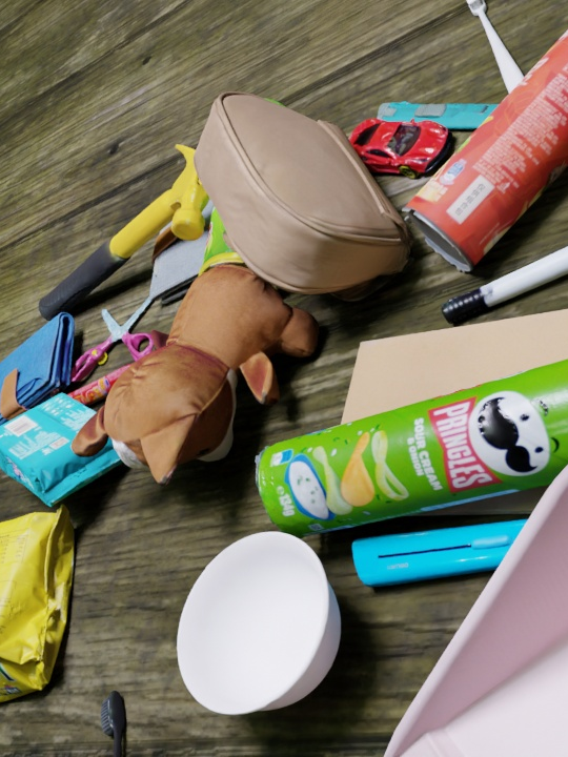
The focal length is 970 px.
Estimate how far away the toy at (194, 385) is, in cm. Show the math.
Edge pixels: (243, 265), (92, 454)
Actual span across the view ≈ 19.5 cm
Apparent span = √((243 - 92)² + (454 - 265)²) = 242 px
Depth = focal length · actual span / apparent span = 970 · 19.5 / 242 = 78.2 cm
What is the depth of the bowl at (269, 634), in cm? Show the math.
Edge pixels: (262, 531), (262, 711)
Actual span across the view ≈ 11.6 cm
Apparent span = 711 - 531 = 180 px
Depth = focal length · actual span / apparent span = 970 · 11.6 / 180 = 62.5 cm
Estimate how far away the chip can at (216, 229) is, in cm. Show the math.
Edge pixels: (266, 97), (225, 264)
Actual span across the view ≈ 16.0 cm
Apparent span = √((266 - 225)² + (264 - 97)²) = 172 px
Depth = focal length · actual span / apparent span = 970 · 16.0 / 172 = 90.2 cm
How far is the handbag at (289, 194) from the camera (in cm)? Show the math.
Edge pixels: (218, 95), (354, 289)
Actual span across the view ≈ 19.2 cm
Apparent span = √((354 - 218)² + (289 - 95)²) = 237 px
Depth = focal length · actual span / apparent span = 970 · 19.2 / 237 = 78.6 cm
